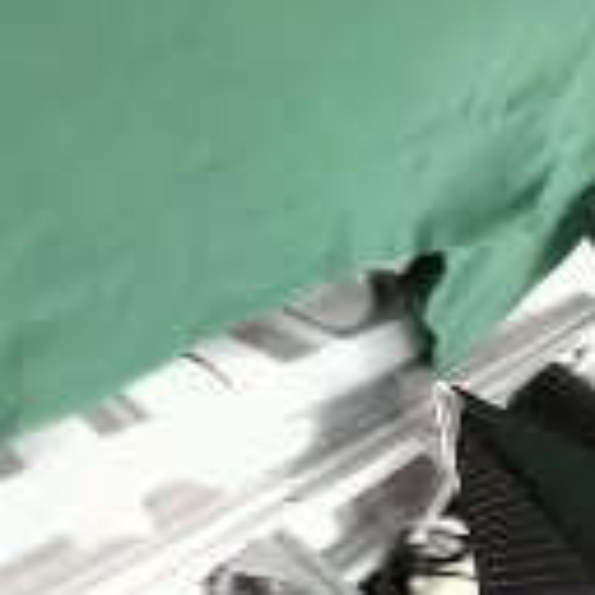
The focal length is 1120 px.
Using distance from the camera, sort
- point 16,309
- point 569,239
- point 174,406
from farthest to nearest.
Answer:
point 569,239 → point 174,406 → point 16,309

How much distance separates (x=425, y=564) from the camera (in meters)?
0.836

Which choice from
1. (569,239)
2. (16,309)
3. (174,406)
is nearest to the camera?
(16,309)

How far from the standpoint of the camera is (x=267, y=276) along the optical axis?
398mm

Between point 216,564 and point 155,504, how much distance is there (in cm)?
5.2

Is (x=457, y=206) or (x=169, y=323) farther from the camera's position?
(x=457, y=206)

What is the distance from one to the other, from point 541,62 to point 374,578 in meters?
0.437

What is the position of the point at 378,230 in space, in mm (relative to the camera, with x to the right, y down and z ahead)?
(34, -28, 467)

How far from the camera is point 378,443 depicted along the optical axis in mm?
634

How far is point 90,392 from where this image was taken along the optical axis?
1.069ft

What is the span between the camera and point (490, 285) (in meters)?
0.649

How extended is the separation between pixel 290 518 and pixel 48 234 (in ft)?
1.034

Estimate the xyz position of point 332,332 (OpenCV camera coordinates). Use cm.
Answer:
(1.6, 1.6, 52.3)

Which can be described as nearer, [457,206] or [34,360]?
[34,360]

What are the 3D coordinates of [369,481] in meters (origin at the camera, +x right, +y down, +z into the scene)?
(0.040, 0.104, 0.639)

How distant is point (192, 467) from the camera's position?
488 millimetres

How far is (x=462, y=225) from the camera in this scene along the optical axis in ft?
1.721

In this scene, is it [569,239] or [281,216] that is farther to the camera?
[569,239]

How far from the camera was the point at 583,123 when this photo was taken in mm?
588

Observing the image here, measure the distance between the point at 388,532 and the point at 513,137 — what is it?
0.353 meters

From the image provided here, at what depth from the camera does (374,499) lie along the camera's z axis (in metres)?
0.735

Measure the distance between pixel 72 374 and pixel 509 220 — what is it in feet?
0.976

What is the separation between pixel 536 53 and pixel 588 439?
0.363 metres
